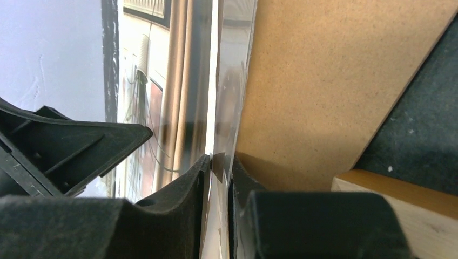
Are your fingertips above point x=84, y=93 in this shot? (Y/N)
N
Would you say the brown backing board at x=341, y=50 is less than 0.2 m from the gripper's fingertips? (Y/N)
Y
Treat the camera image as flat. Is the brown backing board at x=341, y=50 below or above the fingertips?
above
